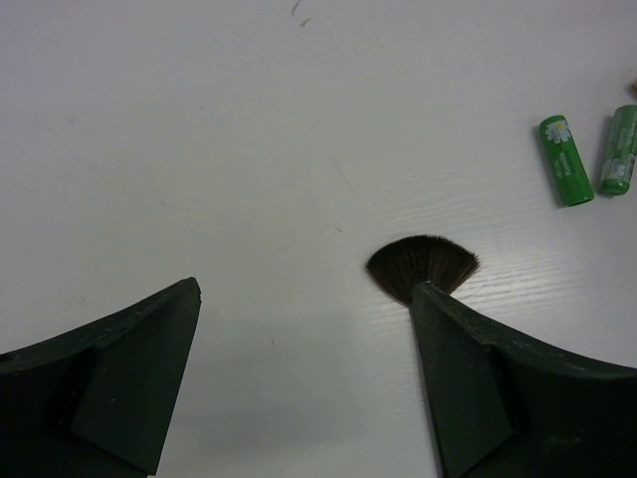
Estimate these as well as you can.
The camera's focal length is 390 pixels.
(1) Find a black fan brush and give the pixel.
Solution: column 423, row 264
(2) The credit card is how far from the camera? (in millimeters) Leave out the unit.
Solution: Not visible
